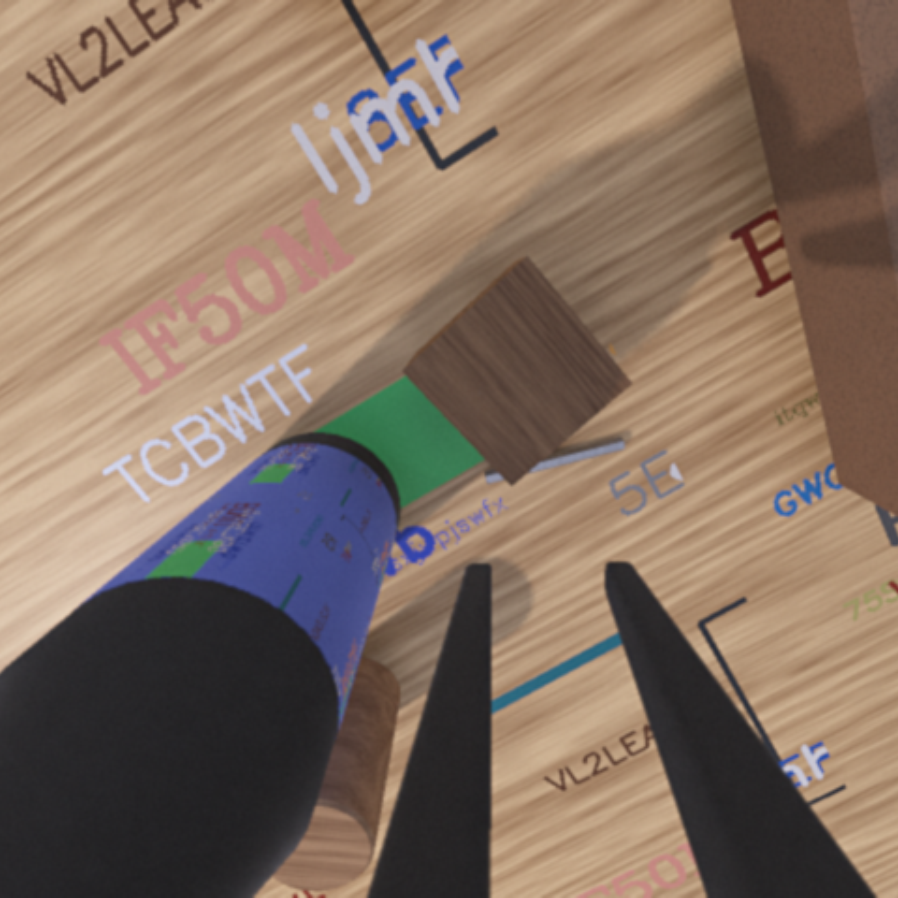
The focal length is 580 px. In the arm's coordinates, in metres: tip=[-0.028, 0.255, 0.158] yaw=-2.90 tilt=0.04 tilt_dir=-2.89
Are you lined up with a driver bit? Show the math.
Driver bit: at (567, 457)
Spot straight below the gripper: (512, 440)
Error right in the image ~ 0.019 m
Error up in the image ~ -0.006 m
Image right, in the arm's axes = (cos(yaw), sin(yaw)) = (cos(-2.90), sin(-2.90)) = (-0.971, -0.239)
Image up, in the arm's axes = (-sin(yaw), cos(yaw)) = (0.239, -0.971)
Move = error right * image right + error up * image up = 0.019 * (-0.971, -0.239) + (-0.006) * (0.239, -0.971) = (-0.020, 0.001) m
New position = tip + move = (-0.028, 0.255) + (-0.020, 0.001) = (-0.048, 0.256) m
Length of the move = sqrt((-0.020)**2 + 0.001**2) = 0.02002 m
Lined up (within 0.02 m)? 0.02002 >= 0.02, so no
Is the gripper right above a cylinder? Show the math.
Cylinder: at (350, 788)
Spot straight below the gripper: (512, 440)
Error right in the image ~ -0.052 m
Error up in the image ~ -0.089 m
Image right, in the arm's axes = (cos(yaw), sin(yaw)) = (cos(-2.90), sin(-2.90)) = (-0.971, -0.239)
Image up, in the arm's axes = (-sin(yaw), cos(yaw)) = (0.239, -0.971)
Move = error right * image right + error up * image up = -0.052 * (-0.971, -0.239) + (-0.089) * (0.239, -0.971) = (0.029, 0.099) m
New position = tip + move = (-0.028, 0.255) + (0.029, 0.099) = (0.001, 0.354) m
Length of the move = sqrt(0.029**2 + 0.099**2) = 0.103 m
Lined up (within 0.02 m)? 0.103 >= 0.02, so no
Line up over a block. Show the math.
Block: at (517, 371)
Spot straight below the gripper: (512, 440)
Error right in the image ~ -0.002 m
Error up in the image ~ 0.030 m
Image right, in the arm's axes = (cos(yaw), sin(yaw)) = (cos(-2.90), sin(-2.90)) = (-0.971, -0.239)
Image up, in the arm's axes = (-sin(yaw), cos(yaw)) = (0.239, -0.971)
Move = error right * image right + error up * image up = -0.002 * (-0.971, -0.239) + 0.030 * (0.239, -0.971) = (0.009, -0.029) m
New position = tip + move = (-0.028, 0.255) + (0.009, -0.029) = (-0.019, 0.226) m
Length of the move = sqrt(0.009**2 + (-0.029)**2) = 0.030 m
Already lined up (within 0.02 m)? 0.030 >= 0.02, so no
